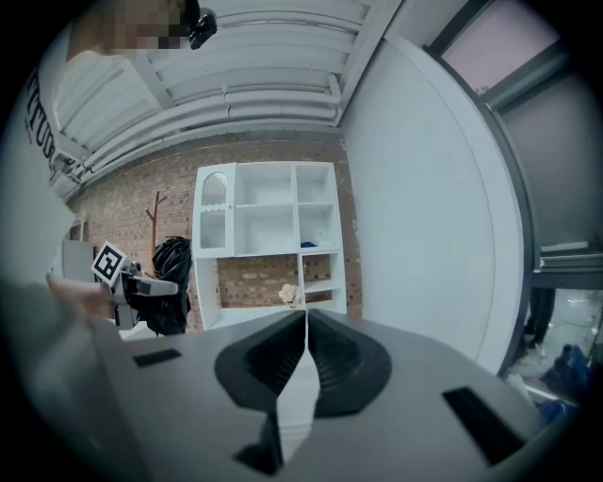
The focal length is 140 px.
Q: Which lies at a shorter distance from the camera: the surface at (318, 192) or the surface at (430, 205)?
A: surface at (430, 205)
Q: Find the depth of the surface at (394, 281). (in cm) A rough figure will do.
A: 85
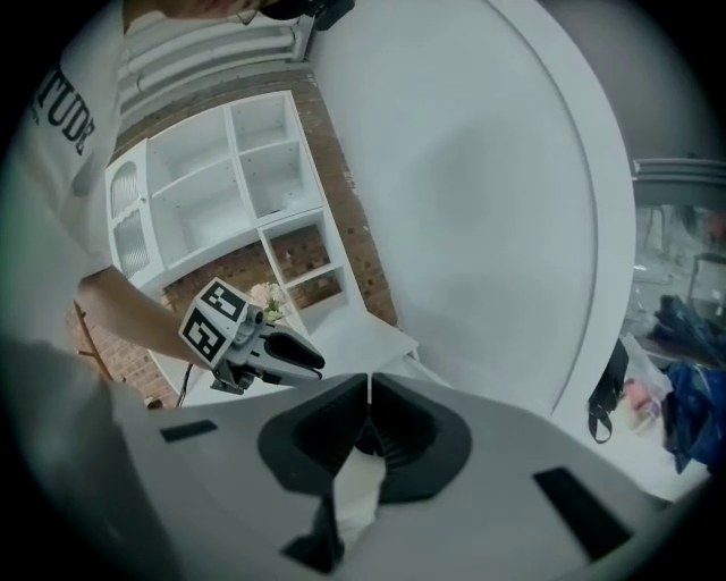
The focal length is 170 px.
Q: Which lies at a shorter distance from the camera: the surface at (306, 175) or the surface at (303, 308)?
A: surface at (306, 175)
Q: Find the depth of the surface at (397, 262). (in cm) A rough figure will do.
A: 96
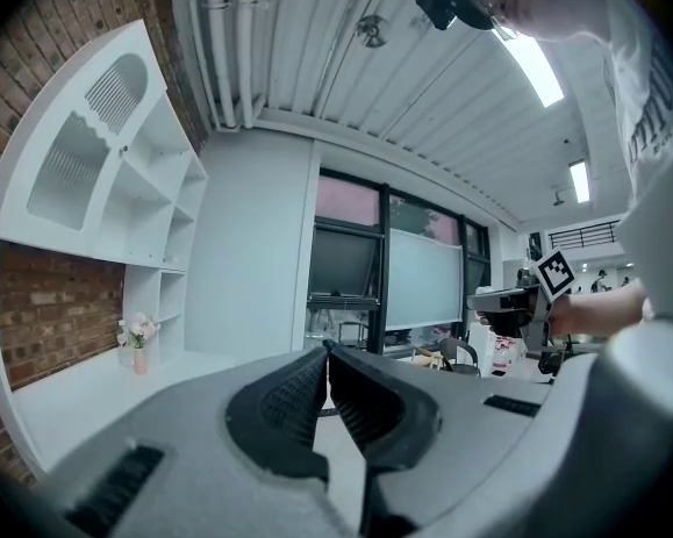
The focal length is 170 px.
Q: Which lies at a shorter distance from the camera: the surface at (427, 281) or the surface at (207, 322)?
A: surface at (207, 322)
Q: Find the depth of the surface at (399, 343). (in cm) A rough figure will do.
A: 227
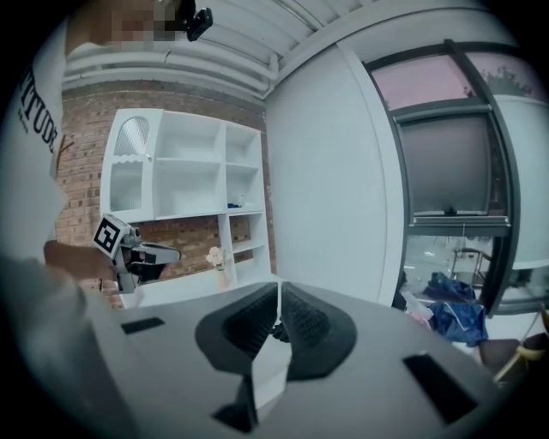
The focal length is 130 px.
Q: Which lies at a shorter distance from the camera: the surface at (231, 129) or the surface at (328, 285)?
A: surface at (231, 129)
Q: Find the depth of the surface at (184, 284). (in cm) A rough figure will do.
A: 74
